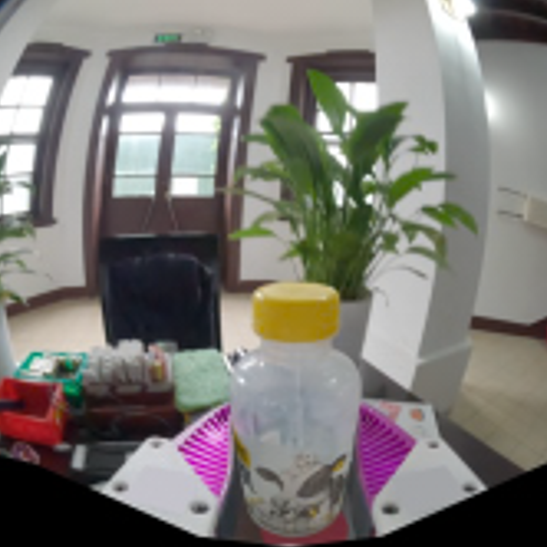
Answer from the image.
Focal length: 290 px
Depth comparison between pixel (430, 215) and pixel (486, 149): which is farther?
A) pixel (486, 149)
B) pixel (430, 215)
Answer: A) pixel (486, 149)
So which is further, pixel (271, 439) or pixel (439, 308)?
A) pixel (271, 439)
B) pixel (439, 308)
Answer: B) pixel (439, 308)
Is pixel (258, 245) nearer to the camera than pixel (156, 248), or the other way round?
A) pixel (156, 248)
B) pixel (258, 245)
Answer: A) pixel (156, 248)
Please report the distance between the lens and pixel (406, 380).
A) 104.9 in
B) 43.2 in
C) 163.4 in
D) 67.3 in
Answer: B) 43.2 in
